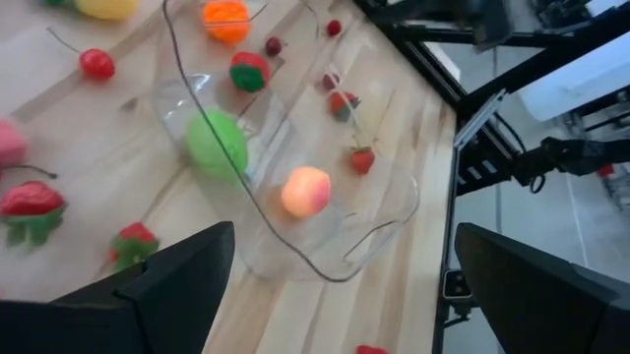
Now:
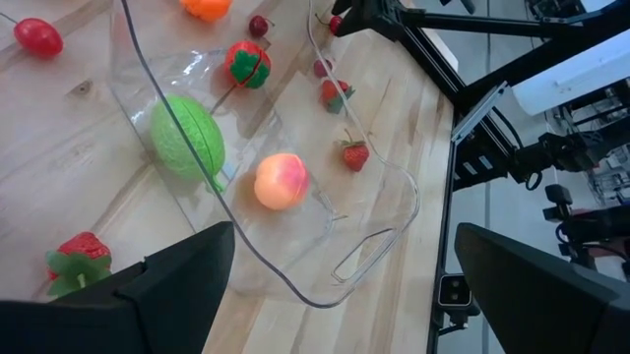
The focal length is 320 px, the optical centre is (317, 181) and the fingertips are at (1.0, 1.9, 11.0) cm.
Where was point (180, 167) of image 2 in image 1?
[212, 170]
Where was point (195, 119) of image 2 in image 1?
[223, 129]
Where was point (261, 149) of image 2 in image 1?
[276, 154]
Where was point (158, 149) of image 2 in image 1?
[194, 155]
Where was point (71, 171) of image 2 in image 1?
[123, 172]
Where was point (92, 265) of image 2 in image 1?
[142, 248]
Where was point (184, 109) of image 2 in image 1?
[215, 120]
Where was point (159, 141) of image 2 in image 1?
[194, 147]
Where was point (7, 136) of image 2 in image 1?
[74, 144]
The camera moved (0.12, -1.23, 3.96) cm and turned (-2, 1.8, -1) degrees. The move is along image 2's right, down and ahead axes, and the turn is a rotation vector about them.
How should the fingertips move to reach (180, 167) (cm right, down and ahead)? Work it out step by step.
In image 1: (212, 170)
Lens distortion: small
Without the rotation = (212, 170) rotated by (2, -1.8, 1) degrees = (201, 157)
Disparity in x = 201 - 180 = 21 px
Pixels from centre = 201 - 317 = -116 px
Depth = (focal length * move right - pixels from centre * move ahead) / disparity = (320 * 0.12 - (-116) * 3.96) / 21 = (38.4 - (-459.36)) / 21 = 497.76 / 21 = 23.7 cm
Right of the camera = (x - centre x) * depth / focal length = (180 - 317) * 23.7 / 320 = -10.1 cm
Down from the camera = (y - centre y) * depth / focal length = (167 - 181) * 23.7 / 320 = -1.0 cm
Offset = (right, down, depth) - fingertips = (-10.1, -1.0, 23.7) - (1.0, 1.9, 11.0) = (-11.1, -2.9, 12.7) cm
If I closed now, would that point be between the fingertips? no
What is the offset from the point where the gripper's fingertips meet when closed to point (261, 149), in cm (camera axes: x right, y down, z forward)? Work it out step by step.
In image 1: (276, 154)
Lens distortion: small
Without the rotation = (276, 154) rotated by (2, -1.8, 1) degrees = (266, 142)
Disparity in y = 142 - 149 = -7 px, too small to triangulate
Depth ~ 33.3 cm
Right of the camera = (x - centre x) * depth / focal length = (261 - 317) * 33.3 / 320 = -5.8 cm
Down from the camera = (y - centre y) * depth / focal length = (149 - 181) * 33.3 / 320 = -3.3 cm
Offset = (right, down, depth) - fingertips = (-5.8, -3.3, 33.3) - (1.0, 1.9, 11.0) = (-6.8, -5.2, 22.3) cm
If I closed now, would that point be between the fingertips? no
